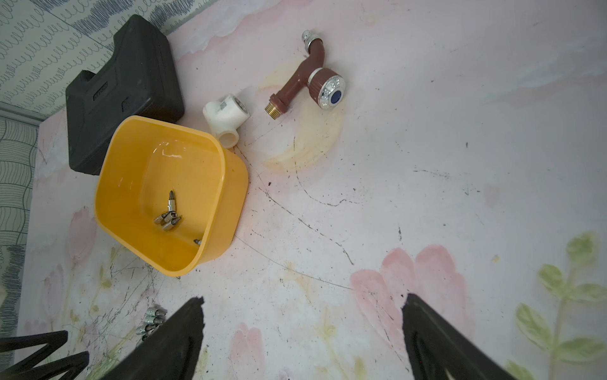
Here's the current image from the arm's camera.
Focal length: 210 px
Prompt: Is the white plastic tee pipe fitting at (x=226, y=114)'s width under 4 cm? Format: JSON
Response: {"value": false}

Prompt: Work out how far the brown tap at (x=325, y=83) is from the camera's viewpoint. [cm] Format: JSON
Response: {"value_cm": 23}

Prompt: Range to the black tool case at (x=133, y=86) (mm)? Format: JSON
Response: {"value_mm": 333}

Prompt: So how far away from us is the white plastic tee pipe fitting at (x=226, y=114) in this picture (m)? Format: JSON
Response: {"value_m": 0.29}

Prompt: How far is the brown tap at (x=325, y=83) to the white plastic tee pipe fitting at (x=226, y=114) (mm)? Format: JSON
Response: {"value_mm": 141}

